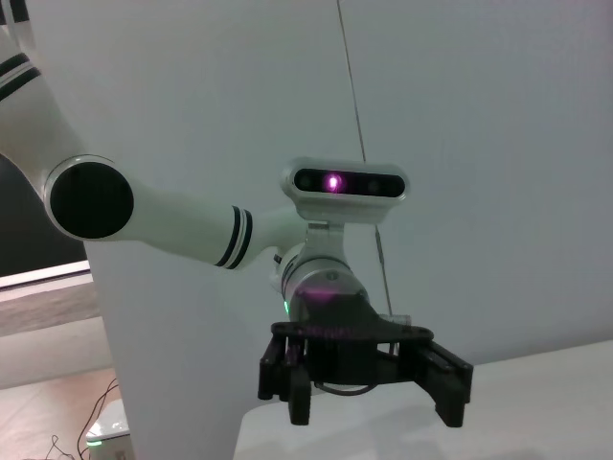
From the viewpoint of this photo, pixel column 336, row 441 is 653 millimetres away.
Pixel column 594, row 356 lies at roughly 746 millimetres from the camera.
Judging by eye, pixel column 394, row 411 is 696 millimetres from the camera.
Pixel column 539, row 431 sits deeper in the scene than pixel column 21, row 141, by 184 millimetres.
